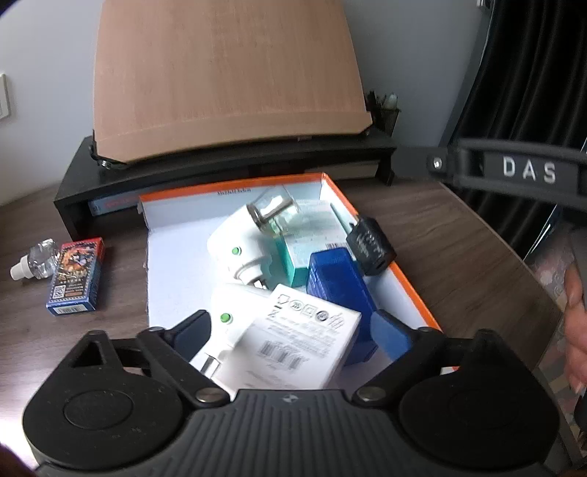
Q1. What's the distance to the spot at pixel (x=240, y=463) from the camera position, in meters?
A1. roughly 0.039 meters

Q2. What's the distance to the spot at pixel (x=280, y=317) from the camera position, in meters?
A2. roughly 0.131 meters

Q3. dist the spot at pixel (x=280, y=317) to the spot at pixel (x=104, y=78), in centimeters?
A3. roughly 34.1 centimeters

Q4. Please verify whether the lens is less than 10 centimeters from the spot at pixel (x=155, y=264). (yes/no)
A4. no

